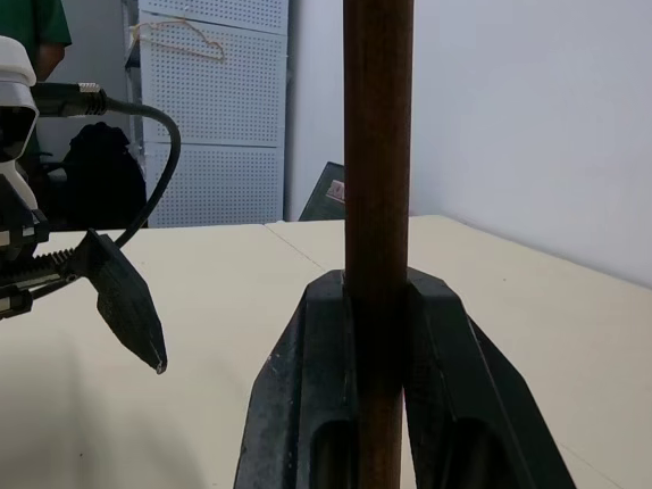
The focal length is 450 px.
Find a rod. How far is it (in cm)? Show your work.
Pixel: (376, 139)
Edges: (345, 242), (407, 242)
Apparent size = 407 - 345 = 62 px
Actual size ≈ 1.1 cm
Distance = focal length × actual size / apparent size = 450 × 1.1 / 62 = 8.0 cm
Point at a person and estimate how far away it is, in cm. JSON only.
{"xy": [14, 16], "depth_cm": 109.5}
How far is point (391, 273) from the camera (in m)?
0.081
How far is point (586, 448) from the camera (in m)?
0.269
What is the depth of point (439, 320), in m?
0.073
